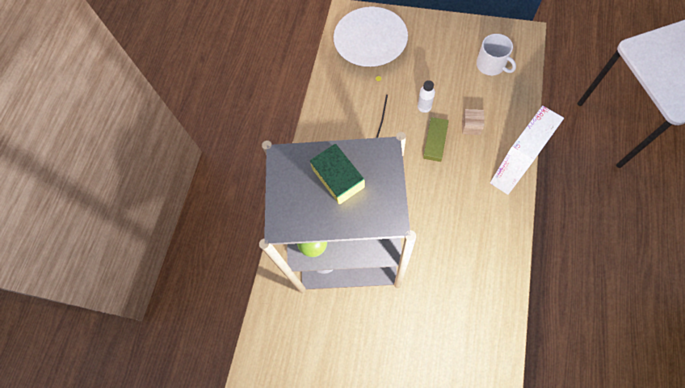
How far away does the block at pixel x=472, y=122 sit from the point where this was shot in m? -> 1.34 meters
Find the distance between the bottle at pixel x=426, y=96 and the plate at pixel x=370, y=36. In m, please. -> 0.34 meters
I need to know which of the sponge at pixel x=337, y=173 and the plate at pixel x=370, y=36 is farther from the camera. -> the plate
